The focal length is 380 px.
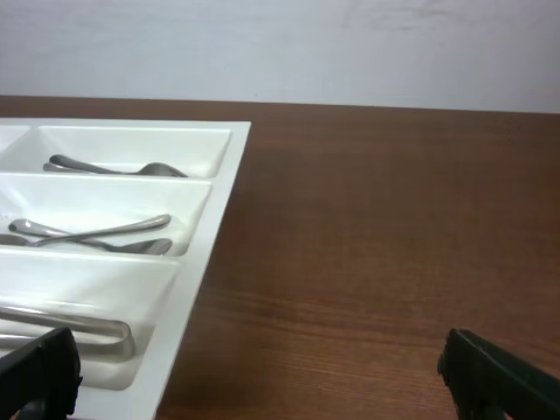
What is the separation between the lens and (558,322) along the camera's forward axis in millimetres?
288

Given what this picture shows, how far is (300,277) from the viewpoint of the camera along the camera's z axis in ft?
1.049

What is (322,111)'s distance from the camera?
0.570 metres

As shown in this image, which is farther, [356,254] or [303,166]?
[303,166]

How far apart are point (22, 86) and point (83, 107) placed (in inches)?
6.12

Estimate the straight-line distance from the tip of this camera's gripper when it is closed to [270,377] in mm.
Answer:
175

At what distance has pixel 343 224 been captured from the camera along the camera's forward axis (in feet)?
1.220

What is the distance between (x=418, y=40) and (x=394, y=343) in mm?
433

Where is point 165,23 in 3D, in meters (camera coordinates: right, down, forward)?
(-0.171, -0.278, 0.552)

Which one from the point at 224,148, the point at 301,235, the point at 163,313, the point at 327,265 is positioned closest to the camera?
the point at 163,313

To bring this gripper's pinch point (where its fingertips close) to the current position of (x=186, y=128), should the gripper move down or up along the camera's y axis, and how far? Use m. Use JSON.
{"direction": "up", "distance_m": 0.127}

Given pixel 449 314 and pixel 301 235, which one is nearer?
pixel 449 314

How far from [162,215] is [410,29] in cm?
41.8

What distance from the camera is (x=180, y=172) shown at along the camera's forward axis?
0.404 metres

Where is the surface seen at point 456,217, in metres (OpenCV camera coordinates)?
(0.173, 0.007, 0.381)

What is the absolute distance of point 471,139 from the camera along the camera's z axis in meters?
0.503

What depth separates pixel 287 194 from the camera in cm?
40.9

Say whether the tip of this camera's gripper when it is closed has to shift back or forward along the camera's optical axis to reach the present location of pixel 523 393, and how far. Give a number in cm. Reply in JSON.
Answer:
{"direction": "back", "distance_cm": 2.6}

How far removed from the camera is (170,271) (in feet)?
0.880

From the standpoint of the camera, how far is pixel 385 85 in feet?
1.887

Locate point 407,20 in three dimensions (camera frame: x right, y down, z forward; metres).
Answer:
(0.173, -0.257, 0.519)

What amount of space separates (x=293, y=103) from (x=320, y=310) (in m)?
0.389

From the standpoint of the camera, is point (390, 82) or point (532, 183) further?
point (390, 82)

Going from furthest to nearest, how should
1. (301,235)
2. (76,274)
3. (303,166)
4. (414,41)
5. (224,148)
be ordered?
1. (414,41)
2. (303,166)
3. (224,148)
4. (301,235)
5. (76,274)

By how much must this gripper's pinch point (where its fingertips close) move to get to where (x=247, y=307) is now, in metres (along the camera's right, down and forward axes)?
(-0.020, 0.042, 0.201)

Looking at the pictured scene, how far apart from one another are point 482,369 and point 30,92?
78.5 cm

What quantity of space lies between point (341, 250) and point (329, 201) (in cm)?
7.2
